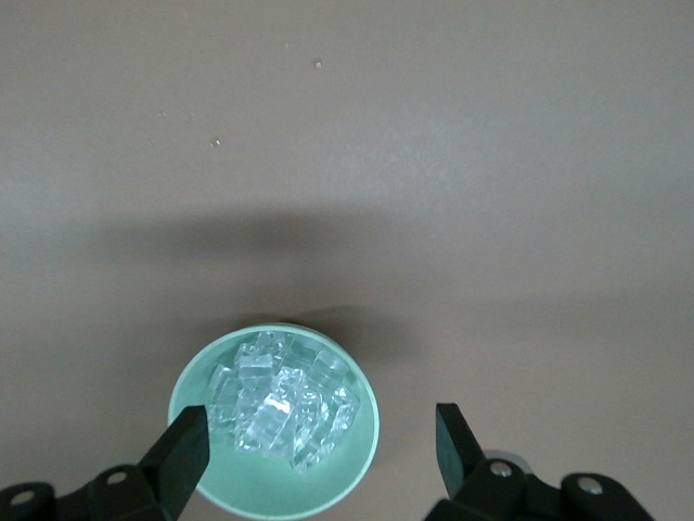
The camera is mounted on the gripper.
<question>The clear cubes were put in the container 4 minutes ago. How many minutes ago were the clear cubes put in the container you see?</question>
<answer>The clear cubes were put in 4 minutes ago.</answer>
<question>Where along the depth axis is the surface at (28, 67), counting from the camera?</question>
<answer>It's 11.1 inches away.</answer>
<question>the depth at the bowl @ (271, 494)?</question>
<answer>I'd estimate 11.5 inches.</answer>
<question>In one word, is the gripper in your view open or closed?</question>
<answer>Open</answer>
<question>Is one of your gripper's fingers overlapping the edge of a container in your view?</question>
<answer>Yes, the left finger overlaps the container's rim.</answer>
<question>In this image, is the surface at (581, 138) over 24 inches away from the camera?</question>
<answer>no</answer>
<question>Report the depth value at the surface at (541, 66).</question>
<answer>11.2 inches.</answer>
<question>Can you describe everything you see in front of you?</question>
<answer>A round, pale green bowl holding a pile of clear cubes that look like ice sits on a plain greyish surface. The dark fingers of a gripper reach in from the bottom edge, one of them overlapping the bowl's rim. A few tiny clear specks, like droplets, are on the surface farther up.</answer>
